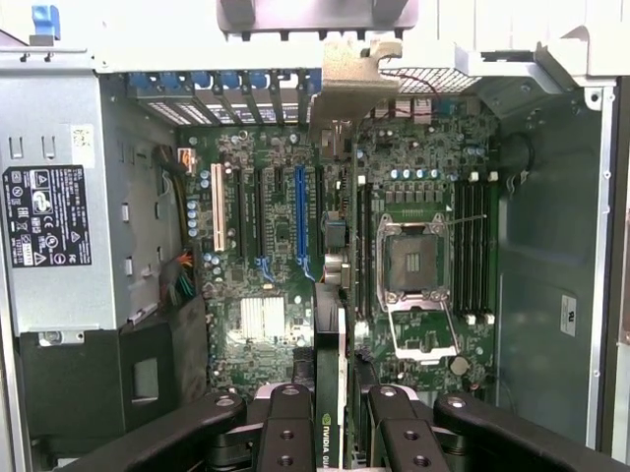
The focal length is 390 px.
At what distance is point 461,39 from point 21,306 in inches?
17.97

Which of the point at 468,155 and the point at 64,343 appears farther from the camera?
the point at 468,155

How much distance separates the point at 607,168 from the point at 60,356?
15.01 inches

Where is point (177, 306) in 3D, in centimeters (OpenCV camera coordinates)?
(-11.5, 5.6, 32.6)

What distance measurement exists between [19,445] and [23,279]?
4.57 inches

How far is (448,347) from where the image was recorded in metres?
0.369

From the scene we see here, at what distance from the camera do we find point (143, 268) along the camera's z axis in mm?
300

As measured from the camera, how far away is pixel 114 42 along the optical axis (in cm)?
23.3

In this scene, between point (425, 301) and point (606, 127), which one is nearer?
point (606, 127)

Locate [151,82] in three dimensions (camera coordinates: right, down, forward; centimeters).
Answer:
(-11.3, -11.0, 26.7)

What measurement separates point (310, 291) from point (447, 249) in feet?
0.490

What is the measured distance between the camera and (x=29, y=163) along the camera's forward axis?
0.239m

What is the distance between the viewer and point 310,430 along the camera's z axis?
0.281 ft

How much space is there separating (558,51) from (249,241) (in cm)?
29.5

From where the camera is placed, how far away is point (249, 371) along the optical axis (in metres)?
0.408

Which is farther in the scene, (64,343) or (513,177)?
(513,177)

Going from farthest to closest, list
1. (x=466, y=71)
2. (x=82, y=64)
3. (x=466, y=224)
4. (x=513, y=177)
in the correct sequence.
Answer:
(x=466, y=224), (x=513, y=177), (x=466, y=71), (x=82, y=64)

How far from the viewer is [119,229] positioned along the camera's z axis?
0.263 m

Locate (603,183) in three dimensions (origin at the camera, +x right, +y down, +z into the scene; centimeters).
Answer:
(19.2, -3.8, 25.4)

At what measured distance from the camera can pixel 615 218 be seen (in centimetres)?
25.5

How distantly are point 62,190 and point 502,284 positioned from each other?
396 millimetres

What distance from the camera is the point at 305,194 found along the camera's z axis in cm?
39.2

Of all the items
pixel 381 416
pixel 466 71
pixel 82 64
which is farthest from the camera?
pixel 466 71
